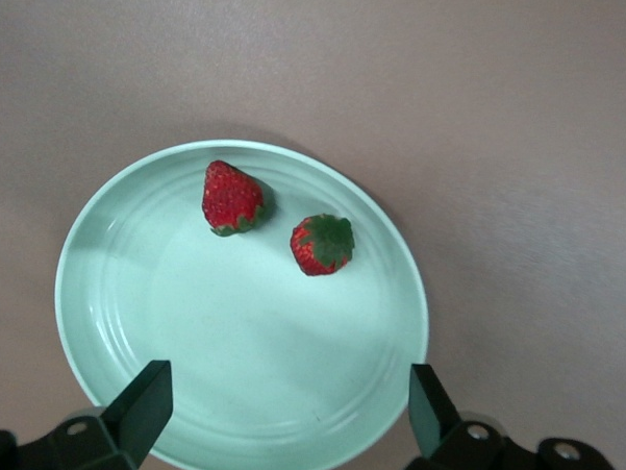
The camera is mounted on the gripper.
- point (446,193) camera depth (inches): 8.3
- distance camera to point (494,240) (inches): 8.5
- point (72,232) depth (from camera) (inches): 8.0
- depth of point (220,188) (inches): 7.6
- point (207,150) depth estimate (inches): 7.7
- measured depth of point (61,107) (inches): 8.4
- real distance point (72,232) to point (352,85) (inches): 6.2
- lens-to-point (352,85) distance (inches): 7.9
